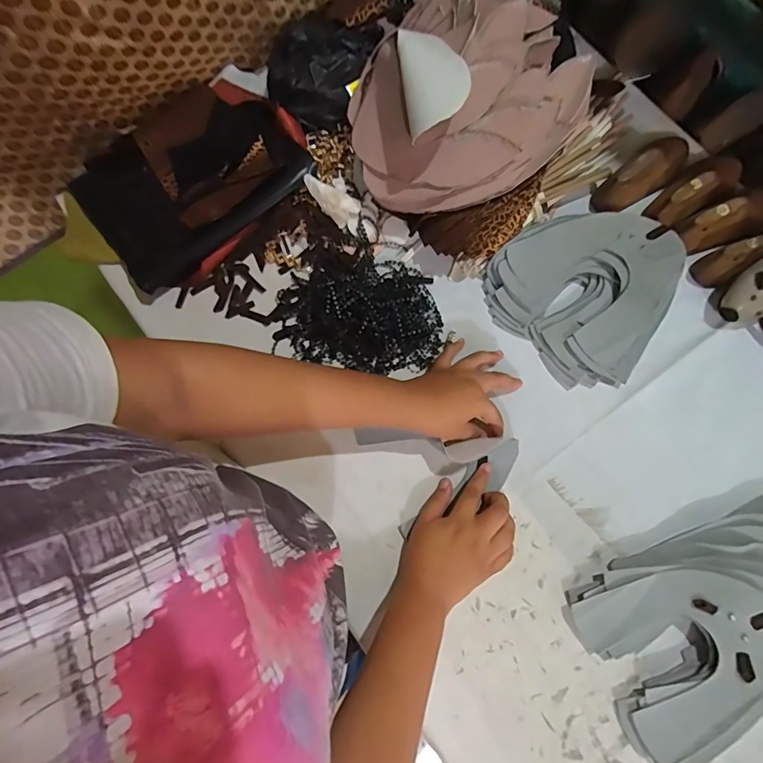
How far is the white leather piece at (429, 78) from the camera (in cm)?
41.3
